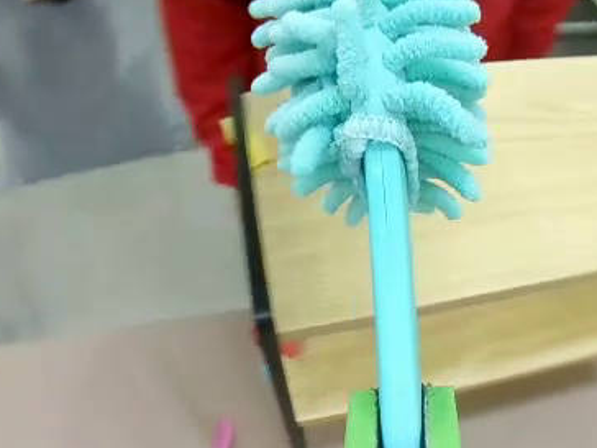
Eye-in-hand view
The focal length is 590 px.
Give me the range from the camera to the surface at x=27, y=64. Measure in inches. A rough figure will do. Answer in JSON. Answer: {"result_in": 101}
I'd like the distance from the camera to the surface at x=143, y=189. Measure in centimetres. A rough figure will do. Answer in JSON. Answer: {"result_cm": 205}
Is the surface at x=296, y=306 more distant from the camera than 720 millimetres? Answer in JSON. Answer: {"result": false}
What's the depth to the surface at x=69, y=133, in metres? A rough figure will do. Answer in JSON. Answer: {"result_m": 2.26}
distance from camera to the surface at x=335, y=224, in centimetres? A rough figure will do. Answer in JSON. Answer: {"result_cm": 37}
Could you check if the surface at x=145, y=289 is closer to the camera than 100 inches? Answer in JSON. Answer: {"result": true}
